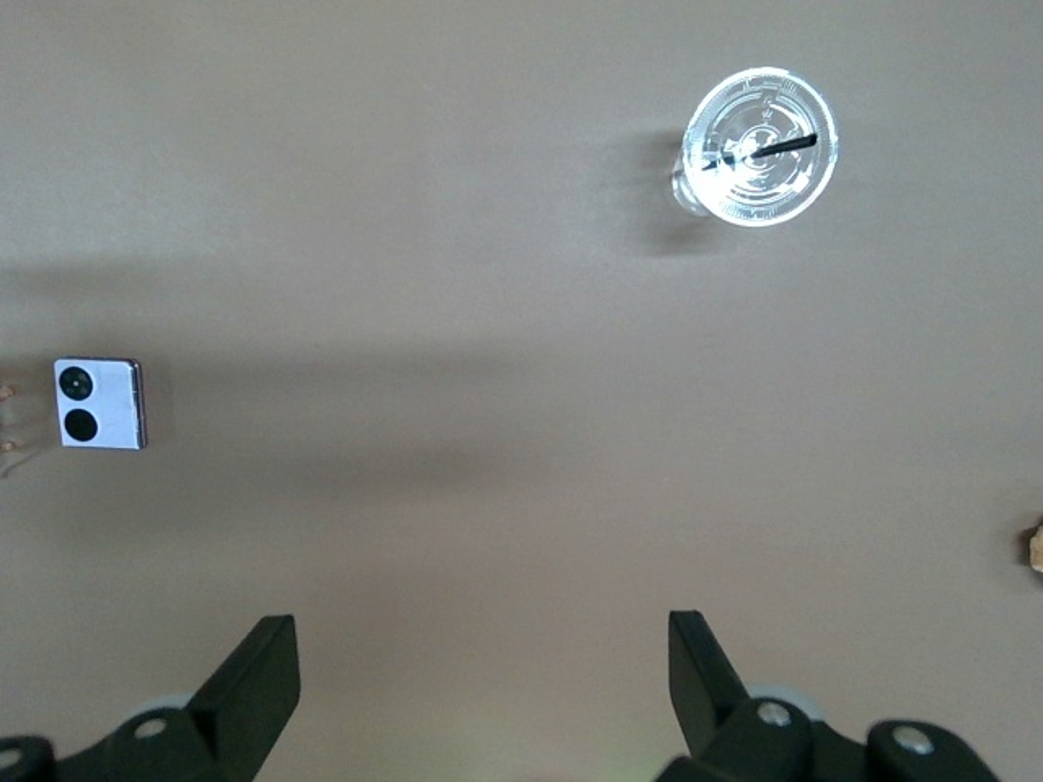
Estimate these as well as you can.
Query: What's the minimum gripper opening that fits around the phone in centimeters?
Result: Best guess: 8.1 cm.
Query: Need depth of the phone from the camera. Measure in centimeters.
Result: Around 58.2 cm.
